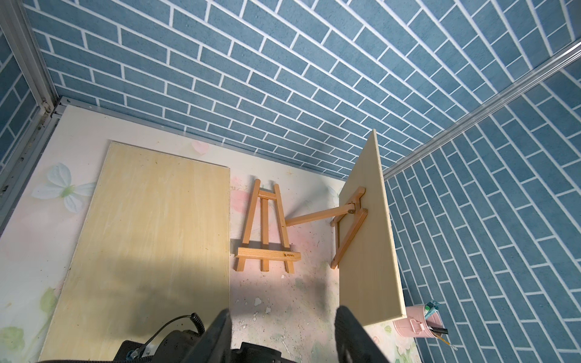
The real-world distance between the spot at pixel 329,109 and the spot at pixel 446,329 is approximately 0.856 meters.
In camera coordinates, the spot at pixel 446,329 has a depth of 0.744 meters.
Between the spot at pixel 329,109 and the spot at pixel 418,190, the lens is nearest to the spot at pixel 329,109.
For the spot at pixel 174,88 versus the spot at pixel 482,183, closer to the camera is the spot at pixel 174,88.
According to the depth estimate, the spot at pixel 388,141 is 0.821 meters from the camera.
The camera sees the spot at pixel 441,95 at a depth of 0.656 meters.
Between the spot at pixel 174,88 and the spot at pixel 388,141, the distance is 0.772 meters.
